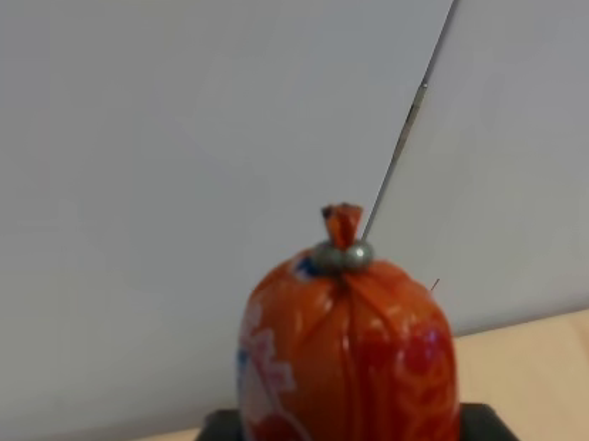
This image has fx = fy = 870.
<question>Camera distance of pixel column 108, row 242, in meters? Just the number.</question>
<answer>0.419</answer>
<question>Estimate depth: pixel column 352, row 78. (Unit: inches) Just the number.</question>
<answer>16.6</answer>
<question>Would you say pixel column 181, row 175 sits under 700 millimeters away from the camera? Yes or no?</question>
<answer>yes</answer>
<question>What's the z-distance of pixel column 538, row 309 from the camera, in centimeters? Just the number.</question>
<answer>67.4</answer>
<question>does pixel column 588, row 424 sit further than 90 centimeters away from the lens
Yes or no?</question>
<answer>no</answer>
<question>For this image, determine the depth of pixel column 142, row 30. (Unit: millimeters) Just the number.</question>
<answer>354</answer>
